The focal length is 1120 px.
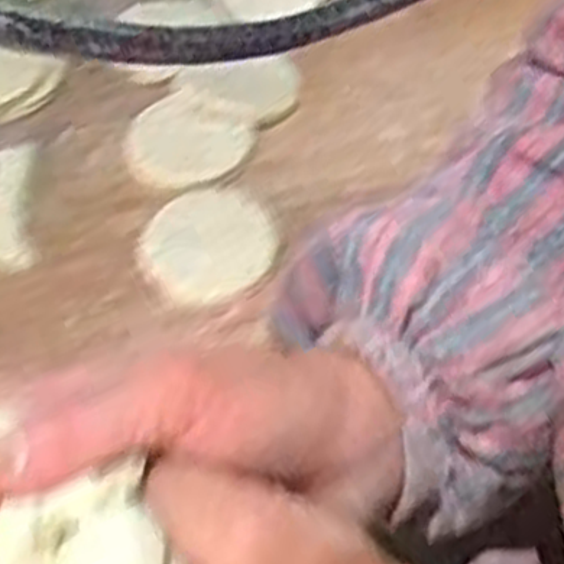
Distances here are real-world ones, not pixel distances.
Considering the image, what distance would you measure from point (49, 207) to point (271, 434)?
16.08 inches

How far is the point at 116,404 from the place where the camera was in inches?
11.68

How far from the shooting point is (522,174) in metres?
0.367

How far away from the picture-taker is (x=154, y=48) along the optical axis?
138 millimetres

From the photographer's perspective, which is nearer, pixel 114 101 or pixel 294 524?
pixel 294 524

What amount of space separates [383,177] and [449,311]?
1.184ft

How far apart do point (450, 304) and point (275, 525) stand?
0.280ft

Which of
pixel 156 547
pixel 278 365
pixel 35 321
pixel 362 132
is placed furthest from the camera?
pixel 362 132

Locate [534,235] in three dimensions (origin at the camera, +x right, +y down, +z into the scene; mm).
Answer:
(81, -15, 355)

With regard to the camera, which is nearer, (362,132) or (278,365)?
(278,365)

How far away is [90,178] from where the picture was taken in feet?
2.273

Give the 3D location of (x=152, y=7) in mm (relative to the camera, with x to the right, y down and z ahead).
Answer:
(-92, -196, 803)

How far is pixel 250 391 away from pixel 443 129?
1.406 ft

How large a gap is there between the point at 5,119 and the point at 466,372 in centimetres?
47.7

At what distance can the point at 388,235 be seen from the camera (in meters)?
0.334

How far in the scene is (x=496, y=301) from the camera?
33.0 centimetres

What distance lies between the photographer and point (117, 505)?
0.293 m

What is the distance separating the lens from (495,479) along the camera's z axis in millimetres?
337

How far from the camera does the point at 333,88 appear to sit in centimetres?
70.3

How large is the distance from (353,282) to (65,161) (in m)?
0.401

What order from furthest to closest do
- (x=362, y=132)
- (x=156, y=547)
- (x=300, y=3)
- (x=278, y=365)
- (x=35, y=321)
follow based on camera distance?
(x=300, y=3), (x=362, y=132), (x=35, y=321), (x=278, y=365), (x=156, y=547)

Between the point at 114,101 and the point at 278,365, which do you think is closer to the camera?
the point at 278,365

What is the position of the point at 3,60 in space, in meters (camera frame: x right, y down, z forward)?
(-0.174, -0.139, 0.713)
